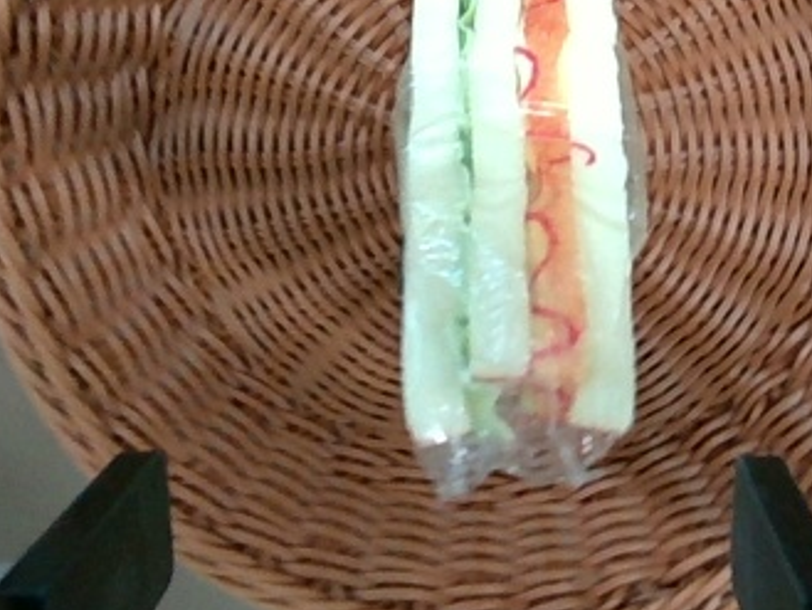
How much more must the gripper move forward for its fingers to be level with the round reddish-brown wicker basket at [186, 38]?
Answer: About 0.140 m.
Give me the in-plane correction for aiming the gripper at the round reddish-brown wicker basket.
Answer: Left: 0.091 m, then up: 0.068 m.
